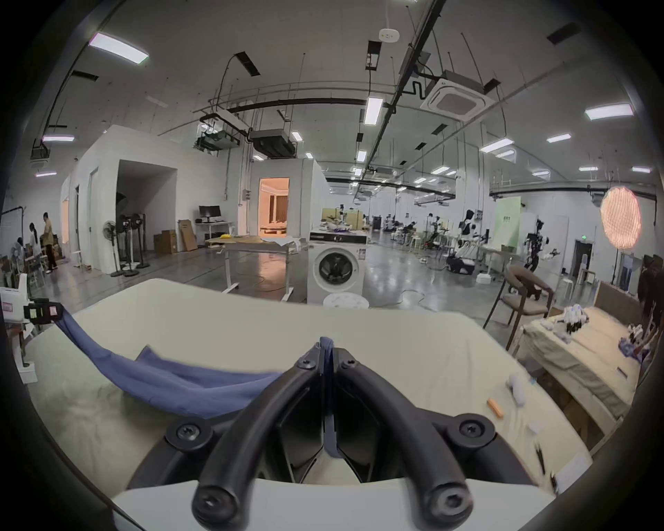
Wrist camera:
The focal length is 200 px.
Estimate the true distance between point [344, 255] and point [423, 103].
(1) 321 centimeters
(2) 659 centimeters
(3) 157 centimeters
1
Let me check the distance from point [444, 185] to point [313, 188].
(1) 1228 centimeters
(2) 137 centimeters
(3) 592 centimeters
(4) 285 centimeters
3
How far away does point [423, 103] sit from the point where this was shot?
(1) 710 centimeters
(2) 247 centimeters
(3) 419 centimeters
2
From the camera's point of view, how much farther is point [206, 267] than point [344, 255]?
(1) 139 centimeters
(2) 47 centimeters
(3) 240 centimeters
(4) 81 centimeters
1
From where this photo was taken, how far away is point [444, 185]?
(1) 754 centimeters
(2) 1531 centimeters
1
